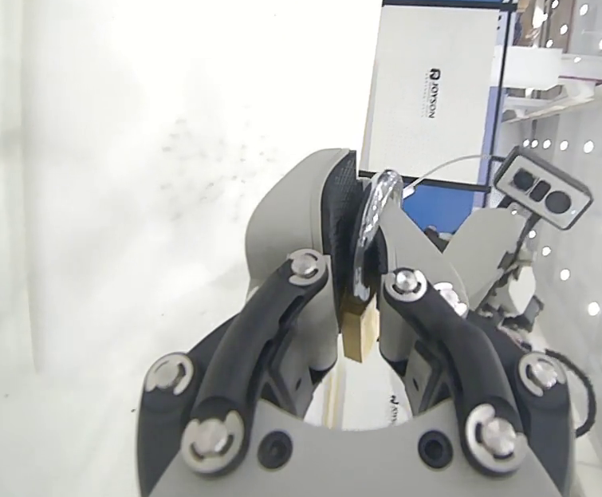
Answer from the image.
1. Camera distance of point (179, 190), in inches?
approximately 9.5 inches
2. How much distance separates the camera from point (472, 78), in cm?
approximately 262.4 centimetres
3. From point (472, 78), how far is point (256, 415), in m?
approximately 3.161 metres
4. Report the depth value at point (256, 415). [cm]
approximately 7.2 centimetres
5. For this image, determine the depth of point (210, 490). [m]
approximately 0.064 metres
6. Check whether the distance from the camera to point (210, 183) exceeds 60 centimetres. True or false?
false
